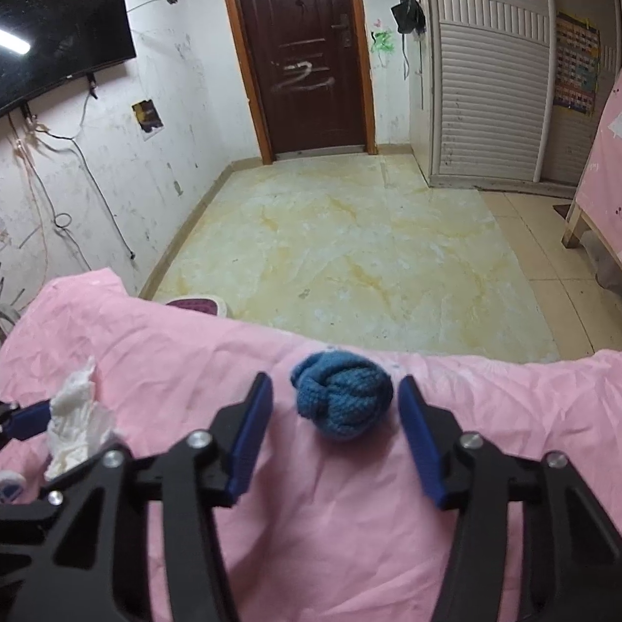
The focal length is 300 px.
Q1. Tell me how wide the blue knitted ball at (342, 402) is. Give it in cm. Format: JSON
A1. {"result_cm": 3.8}

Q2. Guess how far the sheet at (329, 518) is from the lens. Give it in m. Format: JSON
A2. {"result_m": 0.094}

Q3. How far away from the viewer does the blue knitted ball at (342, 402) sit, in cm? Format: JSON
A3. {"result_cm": 10.2}

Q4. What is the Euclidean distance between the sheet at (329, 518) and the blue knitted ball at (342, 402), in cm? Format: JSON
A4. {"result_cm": 4.6}

